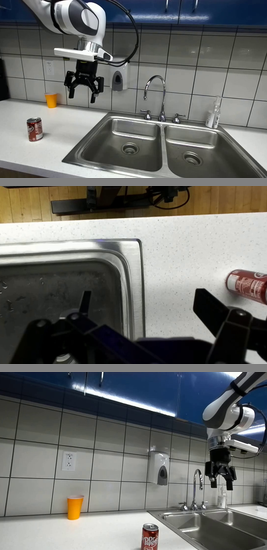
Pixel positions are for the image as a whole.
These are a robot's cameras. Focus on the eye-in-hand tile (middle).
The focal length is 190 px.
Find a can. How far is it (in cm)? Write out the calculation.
Pixel: (249, 285)
Opposite edges: (248, 298), (253, 271)
Size in pixels = √((253 - 248)² + (298 - 271)²) = 27 px
Physical size ≈ 5.5 cm
Depth = focal length · physical size / size in pixels = 190 · 5.5 / 27 = 38.7 cm
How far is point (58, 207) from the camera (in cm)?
118.0
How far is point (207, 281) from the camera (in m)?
0.43
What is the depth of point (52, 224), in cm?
37.9
